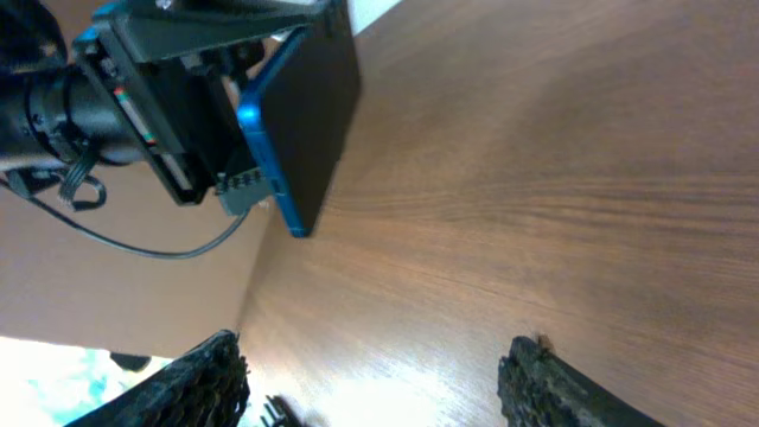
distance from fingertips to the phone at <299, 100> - 0.12 m
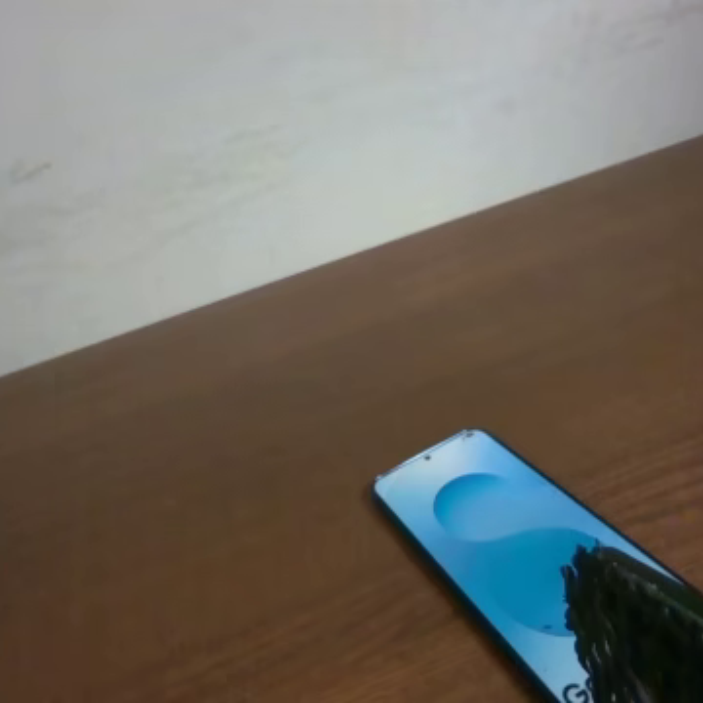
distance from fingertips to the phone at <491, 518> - 0.24 m
